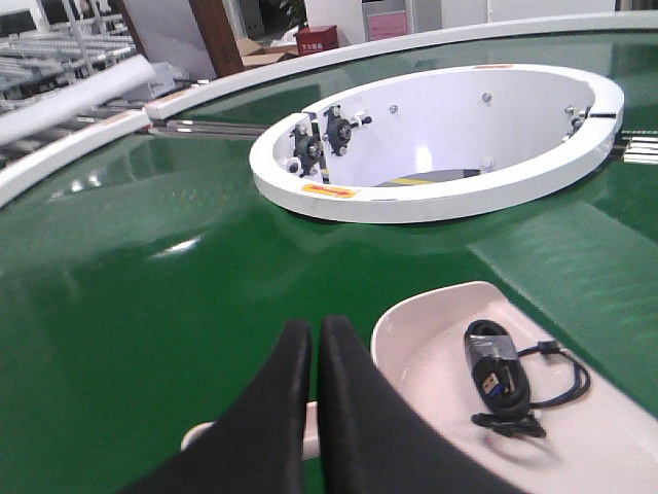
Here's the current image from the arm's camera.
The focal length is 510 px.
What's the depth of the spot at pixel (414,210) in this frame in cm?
around 60.0 cm

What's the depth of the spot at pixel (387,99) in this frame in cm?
around 110.4 cm

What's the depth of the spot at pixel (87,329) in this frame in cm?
around 55.1 cm

